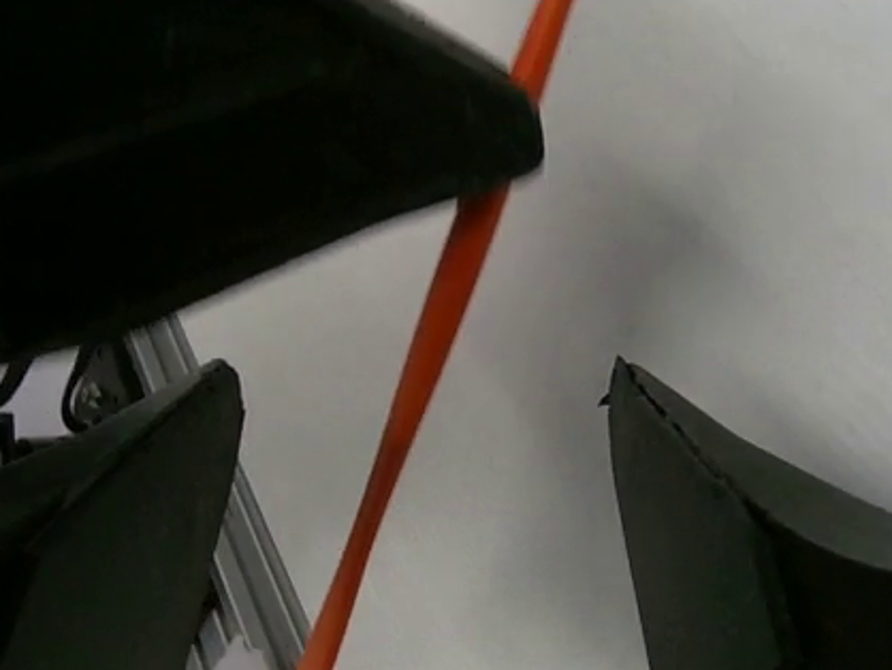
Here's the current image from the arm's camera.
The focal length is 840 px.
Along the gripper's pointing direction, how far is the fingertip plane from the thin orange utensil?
1.2 cm
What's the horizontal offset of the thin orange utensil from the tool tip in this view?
right by 0.9 cm
